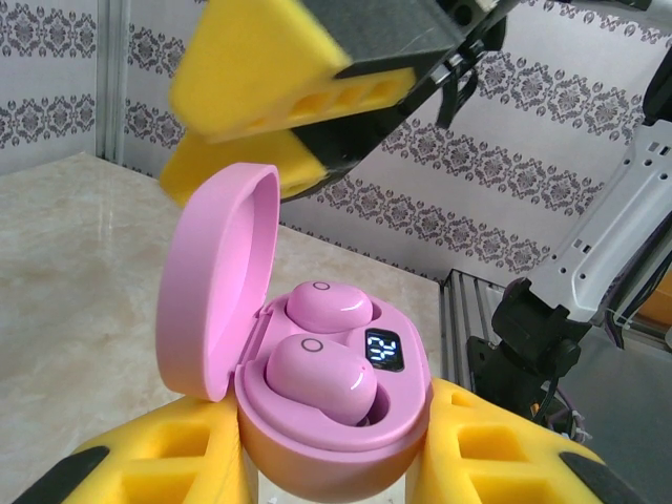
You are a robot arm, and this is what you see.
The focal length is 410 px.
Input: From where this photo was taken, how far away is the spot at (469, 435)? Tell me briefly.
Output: Maybe 2.7 inches.
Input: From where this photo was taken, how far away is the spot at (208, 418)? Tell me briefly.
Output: Maybe 2.7 inches.
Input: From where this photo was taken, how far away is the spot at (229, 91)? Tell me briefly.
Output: Maybe 3.6 inches.
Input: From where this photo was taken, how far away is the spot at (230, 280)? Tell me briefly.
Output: Maybe 3.7 inches.
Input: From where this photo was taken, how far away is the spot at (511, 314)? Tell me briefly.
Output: Maybe 17.6 inches.
